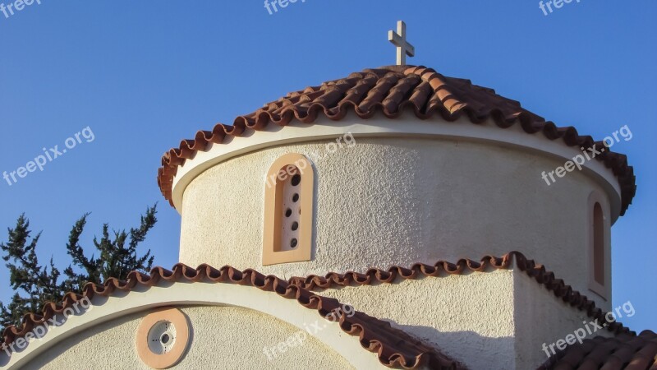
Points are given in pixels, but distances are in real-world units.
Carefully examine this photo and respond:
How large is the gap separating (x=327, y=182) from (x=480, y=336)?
2.62 m

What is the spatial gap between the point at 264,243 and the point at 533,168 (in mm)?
3080

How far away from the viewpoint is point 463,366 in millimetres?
11266

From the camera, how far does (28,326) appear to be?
38.9 ft

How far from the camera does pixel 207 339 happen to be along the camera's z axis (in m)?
11.2

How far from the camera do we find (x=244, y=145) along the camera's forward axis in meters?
13.3

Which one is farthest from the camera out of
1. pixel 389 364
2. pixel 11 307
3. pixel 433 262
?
pixel 11 307

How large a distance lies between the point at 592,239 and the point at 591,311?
127 cm

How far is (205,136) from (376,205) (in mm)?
2247

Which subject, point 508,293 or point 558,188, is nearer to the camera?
point 508,293

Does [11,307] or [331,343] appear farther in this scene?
[11,307]

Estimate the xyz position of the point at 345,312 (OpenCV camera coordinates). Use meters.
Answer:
(0.15, 1.17, 10.88)

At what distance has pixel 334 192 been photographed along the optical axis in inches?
507

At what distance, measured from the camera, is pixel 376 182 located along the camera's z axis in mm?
12781

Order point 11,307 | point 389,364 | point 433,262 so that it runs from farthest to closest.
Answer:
point 11,307, point 433,262, point 389,364

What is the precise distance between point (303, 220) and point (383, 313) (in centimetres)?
155

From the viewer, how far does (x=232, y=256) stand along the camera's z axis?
13273mm

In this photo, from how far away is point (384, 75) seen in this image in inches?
571

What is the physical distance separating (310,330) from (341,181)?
2.66 meters

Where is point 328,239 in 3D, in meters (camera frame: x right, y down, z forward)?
(0.00, 0.58, 12.71)

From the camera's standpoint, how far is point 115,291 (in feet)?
37.6

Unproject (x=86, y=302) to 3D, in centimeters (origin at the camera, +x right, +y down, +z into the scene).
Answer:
(-236, 114, 1159)
